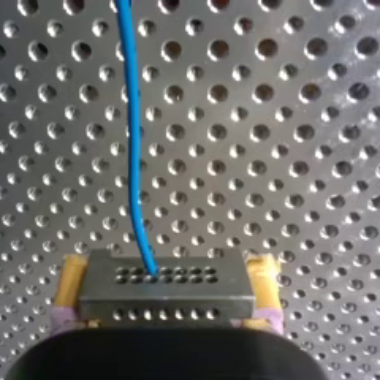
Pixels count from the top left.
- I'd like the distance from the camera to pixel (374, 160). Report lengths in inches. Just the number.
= 9.1
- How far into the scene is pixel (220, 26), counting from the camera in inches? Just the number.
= 7.9
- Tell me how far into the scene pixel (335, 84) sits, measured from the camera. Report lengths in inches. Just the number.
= 8.3
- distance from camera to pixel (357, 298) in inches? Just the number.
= 11.3
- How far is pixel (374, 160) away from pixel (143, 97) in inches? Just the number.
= 4.4
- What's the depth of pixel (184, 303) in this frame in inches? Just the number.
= 4.2
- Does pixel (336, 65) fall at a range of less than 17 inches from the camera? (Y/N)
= Y
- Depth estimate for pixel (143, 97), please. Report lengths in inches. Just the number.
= 8.7
